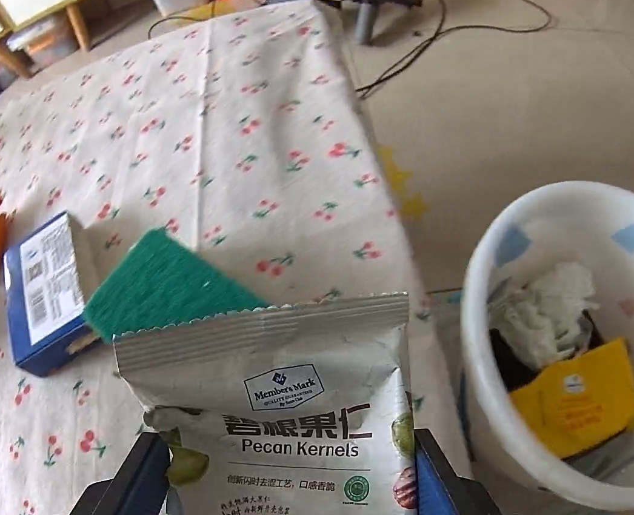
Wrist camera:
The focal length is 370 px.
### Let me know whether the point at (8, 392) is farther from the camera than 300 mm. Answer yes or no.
No

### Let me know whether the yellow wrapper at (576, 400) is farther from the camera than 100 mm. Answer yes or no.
Yes

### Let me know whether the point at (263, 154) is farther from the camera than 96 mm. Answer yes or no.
Yes

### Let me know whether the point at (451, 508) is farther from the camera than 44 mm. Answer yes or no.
Yes

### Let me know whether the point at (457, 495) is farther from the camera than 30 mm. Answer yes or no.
Yes

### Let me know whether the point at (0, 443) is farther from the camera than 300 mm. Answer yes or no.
No

